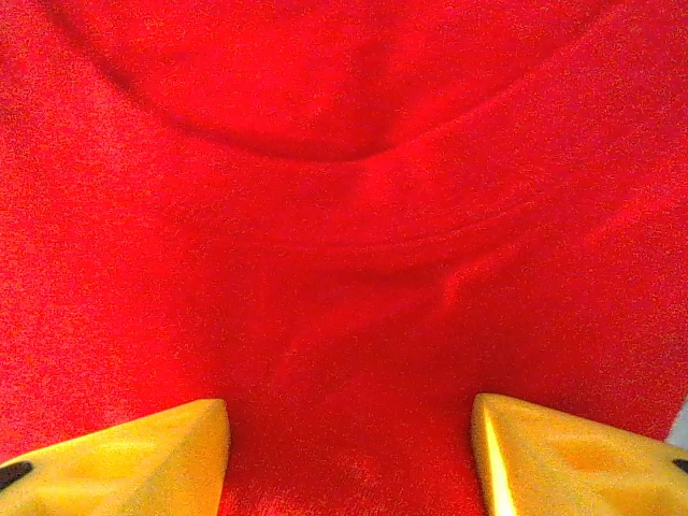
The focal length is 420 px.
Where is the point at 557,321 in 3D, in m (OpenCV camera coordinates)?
(0.046, 0.014, 0.091)

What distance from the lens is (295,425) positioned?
0.317 ft

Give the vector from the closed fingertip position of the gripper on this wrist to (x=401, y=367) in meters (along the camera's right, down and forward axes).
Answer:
(0.012, -0.011, 0.001)

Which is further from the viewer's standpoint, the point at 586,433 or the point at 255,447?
the point at 255,447

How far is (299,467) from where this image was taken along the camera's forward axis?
0.315 feet

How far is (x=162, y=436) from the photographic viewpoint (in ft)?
0.24

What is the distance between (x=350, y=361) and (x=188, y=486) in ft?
0.13

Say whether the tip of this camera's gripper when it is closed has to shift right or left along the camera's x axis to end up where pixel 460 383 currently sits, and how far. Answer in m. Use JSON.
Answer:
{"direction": "right", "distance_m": 0.025}

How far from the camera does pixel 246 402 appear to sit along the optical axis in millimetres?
96

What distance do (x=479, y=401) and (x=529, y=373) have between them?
13 millimetres

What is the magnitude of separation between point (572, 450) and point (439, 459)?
0.03 metres

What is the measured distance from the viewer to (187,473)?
73 mm

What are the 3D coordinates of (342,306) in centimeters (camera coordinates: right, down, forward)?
(-0.1, 1.1, 9.4)

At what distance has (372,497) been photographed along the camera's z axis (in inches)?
3.68

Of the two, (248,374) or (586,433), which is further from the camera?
(248,374)

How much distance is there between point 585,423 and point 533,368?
18 mm

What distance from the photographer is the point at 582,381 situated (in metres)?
0.09

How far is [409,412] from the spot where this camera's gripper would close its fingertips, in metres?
0.01

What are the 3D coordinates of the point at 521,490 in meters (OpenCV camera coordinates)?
(0.029, 0.039, 0.069)

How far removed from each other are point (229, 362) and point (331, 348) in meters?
0.02

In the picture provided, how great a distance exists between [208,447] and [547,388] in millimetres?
73

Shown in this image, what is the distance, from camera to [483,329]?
9.1 cm

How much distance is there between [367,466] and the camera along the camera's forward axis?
0.312 feet
